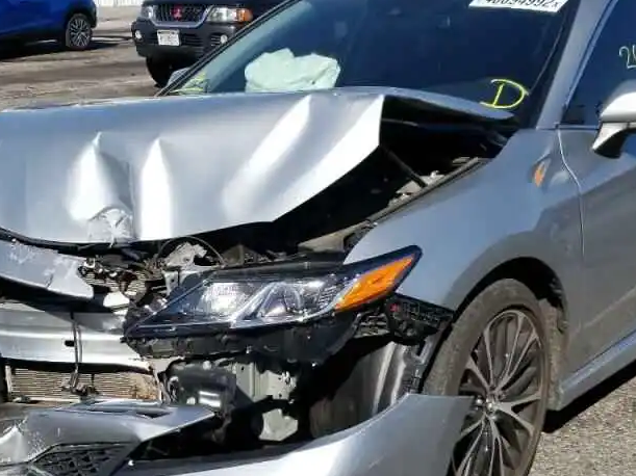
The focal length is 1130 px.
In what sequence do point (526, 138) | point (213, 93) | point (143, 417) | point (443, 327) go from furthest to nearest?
point (213, 93), point (526, 138), point (443, 327), point (143, 417)

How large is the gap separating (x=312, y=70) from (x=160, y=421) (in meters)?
2.17

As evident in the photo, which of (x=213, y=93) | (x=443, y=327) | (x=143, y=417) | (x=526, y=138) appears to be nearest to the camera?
(x=143, y=417)

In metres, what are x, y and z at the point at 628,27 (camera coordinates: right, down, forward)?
(1.13, -0.77, 4.28)

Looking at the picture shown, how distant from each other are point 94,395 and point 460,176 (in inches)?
48.3

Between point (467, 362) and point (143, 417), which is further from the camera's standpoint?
point (467, 362)

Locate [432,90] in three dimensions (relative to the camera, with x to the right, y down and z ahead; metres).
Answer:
(0.40, -0.51, 4.01)

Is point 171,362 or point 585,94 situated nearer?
point 171,362

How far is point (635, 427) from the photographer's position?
14.1 feet

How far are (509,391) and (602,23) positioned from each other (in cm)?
144

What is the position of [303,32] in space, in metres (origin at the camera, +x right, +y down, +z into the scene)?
(-0.06, -0.84, 4.67)

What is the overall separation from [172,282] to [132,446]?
0.57 metres

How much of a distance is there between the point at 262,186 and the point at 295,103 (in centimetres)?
29

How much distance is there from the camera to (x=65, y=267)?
3.00 meters

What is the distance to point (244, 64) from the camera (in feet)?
15.5

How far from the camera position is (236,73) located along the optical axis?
4678 mm

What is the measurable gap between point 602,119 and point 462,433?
3.81ft

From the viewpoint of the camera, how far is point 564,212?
11.7 feet

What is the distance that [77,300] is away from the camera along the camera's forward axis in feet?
9.95

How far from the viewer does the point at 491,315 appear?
3243 mm

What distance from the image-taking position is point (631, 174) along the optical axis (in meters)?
3.94

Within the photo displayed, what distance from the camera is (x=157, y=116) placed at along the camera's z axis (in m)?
3.25

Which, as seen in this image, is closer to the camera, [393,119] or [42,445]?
[42,445]
